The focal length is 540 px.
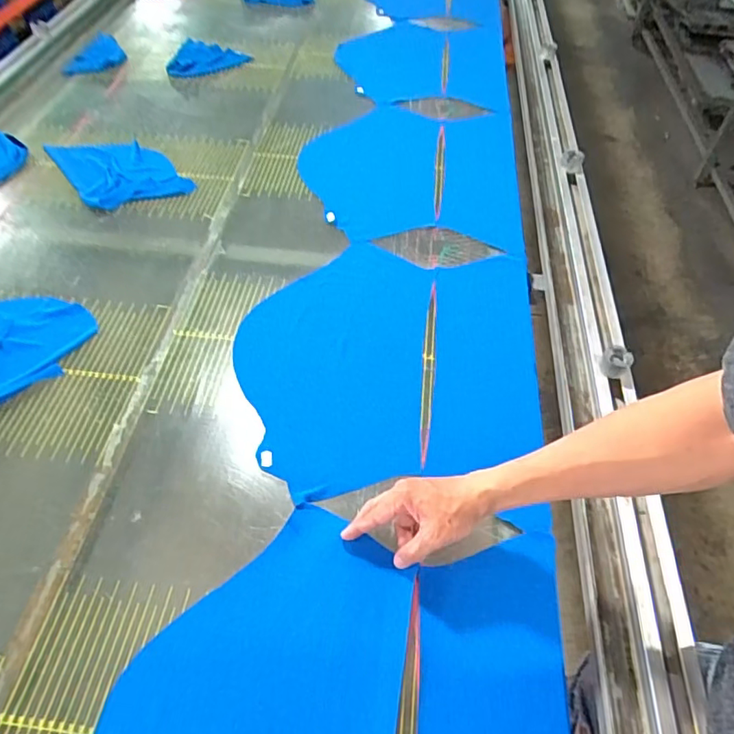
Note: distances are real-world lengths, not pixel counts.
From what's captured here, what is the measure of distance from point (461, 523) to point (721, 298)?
1814 millimetres

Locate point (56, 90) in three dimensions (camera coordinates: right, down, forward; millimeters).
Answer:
(-739, -657, 1288)

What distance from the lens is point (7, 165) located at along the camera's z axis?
109.9 cm

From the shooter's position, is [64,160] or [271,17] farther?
[271,17]

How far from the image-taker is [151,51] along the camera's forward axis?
1.461m

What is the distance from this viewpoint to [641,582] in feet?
1.967

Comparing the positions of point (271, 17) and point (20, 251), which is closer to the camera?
point (20, 251)

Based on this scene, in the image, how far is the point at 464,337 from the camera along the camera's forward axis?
862 mm

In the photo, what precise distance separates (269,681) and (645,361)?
1.655 metres

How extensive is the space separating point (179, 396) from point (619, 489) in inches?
22.07

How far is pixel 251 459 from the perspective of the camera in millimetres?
691

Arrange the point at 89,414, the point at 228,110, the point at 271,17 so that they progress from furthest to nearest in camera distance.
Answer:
1. the point at 271,17
2. the point at 228,110
3. the point at 89,414

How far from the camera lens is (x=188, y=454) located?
2.280ft

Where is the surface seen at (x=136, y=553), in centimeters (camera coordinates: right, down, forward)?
(-26.4, 21.3, 61.8)

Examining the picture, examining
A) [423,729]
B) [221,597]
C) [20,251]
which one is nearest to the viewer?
[423,729]

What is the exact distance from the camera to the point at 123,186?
103.6cm

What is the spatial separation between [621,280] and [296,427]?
1680mm

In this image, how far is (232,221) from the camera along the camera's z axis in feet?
3.233

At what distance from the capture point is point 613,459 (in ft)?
1.542

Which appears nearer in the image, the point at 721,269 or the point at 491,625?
the point at 491,625

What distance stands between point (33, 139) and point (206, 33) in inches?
28.40

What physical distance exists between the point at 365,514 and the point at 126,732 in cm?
30.5

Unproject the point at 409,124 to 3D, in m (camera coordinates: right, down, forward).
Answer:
(0.094, -0.529, 1.181)
